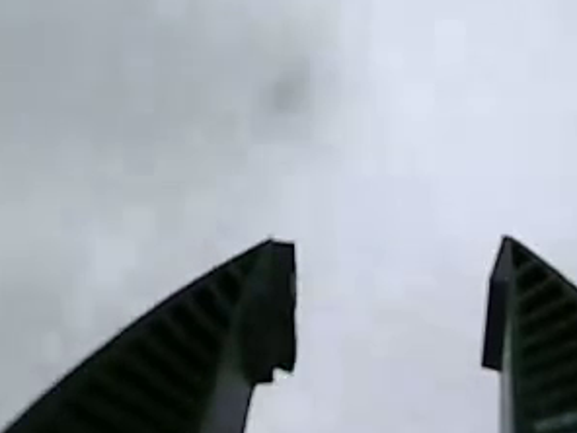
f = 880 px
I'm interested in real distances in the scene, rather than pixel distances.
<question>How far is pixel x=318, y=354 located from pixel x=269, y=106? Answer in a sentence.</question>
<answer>distance from pixel x=318, y=354 to pixel x=269, y=106 is roughly 4.8cm</answer>
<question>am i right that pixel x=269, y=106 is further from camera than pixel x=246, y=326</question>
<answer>Yes</answer>
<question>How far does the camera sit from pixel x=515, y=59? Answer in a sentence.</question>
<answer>From the viewpoint of this photo, pixel x=515, y=59 is 17.5cm away.</answer>
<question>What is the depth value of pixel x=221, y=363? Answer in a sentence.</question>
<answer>The photo places pixel x=221, y=363 at a depth of 10.9cm.</answer>
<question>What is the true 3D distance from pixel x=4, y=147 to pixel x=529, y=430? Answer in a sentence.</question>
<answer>Going straight from pixel x=4, y=147 to pixel x=529, y=430 covers 11.4cm.</answer>
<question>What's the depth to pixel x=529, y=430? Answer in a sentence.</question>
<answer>The distance between the camera and pixel x=529, y=430 comes out to 9.3cm.</answer>
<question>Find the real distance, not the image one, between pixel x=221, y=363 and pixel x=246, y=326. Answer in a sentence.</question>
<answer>Measured point to point, pixel x=221, y=363 and pixel x=246, y=326 are 1.2cm apart.</answer>
